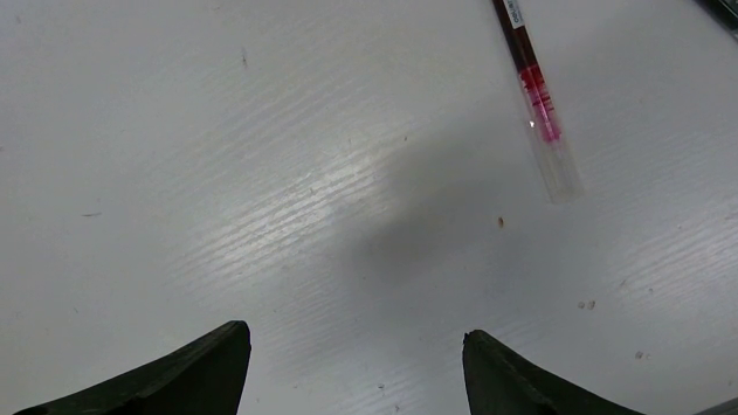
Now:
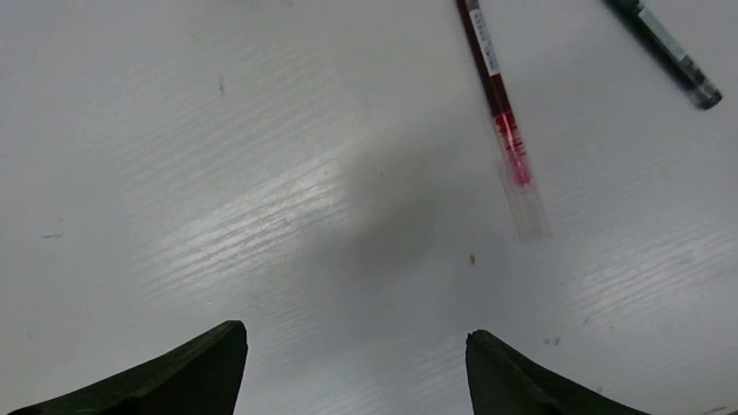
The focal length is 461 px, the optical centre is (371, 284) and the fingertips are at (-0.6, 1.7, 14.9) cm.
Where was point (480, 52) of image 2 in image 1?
[503, 6]
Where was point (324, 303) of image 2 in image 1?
[356, 286]
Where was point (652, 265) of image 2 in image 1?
[694, 222]
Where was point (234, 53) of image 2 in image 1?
[254, 24]
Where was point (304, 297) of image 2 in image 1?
[336, 283]
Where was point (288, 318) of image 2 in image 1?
[321, 306]
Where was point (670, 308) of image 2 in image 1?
[715, 267]
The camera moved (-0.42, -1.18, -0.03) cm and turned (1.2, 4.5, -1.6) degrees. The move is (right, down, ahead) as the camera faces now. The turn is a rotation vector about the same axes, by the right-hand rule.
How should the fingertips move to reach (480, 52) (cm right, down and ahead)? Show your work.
In image 1: (503, 6)
Lens distortion: small
With the camera's turn undone = (503, 6) rotated by (-1.2, -4.5, 1.6) degrees = (471, 27)
Parallax in y = 27 - 52 = -25 px
Pixels from centre = 27 - 284 = -257 px
Depth = (focal length · move down - pixels from centre · move ahead) / parallax = (461 · (-1.18) - (-257) · (-0.03)) / (-25) = (-543.98 - 7.71) / (-25) = -551.69 / (-25) = 22.1 cm
Right of the camera ≈ 5.2 cm
Down from the camera ≈ -11.3 cm
From the fingertips = (right, down, depth) - fingertips = (5.2, -11.3, 22.1) - (-0.6, 1.7, 14.9) = (5.8, -13.0, 7.2) cm
Would closing now pinch that exact spot? no
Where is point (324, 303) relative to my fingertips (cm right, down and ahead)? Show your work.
In image 1: (356, 286)
Lens distortion: small
With the camera's turn undone = (356, 286) rotated by (-1.2, -4.5, 1.6) degrees = (319, 295)
Parallax in y = 295 - 303 = -8 px, too small to triangulate
Estimated depth ≈ 24.1 cm
Right of the camera = (x - centre x) · depth / focal length = (324 - 371) · 24.1 / 461 = -2.5 cm
Down from the camera = (y - centre y) · depth / focal length = (303 - 284) · 24.1 / 461 = 1.0 cm
From the fingertips = (right, down, depth) - fingertips = (-2.5, 1.0, 24.1) - (-0.6, 1.7, 14.9) = (-1.9, -0.7, 9.2) cm
Would closing now pinch that exact spot? no
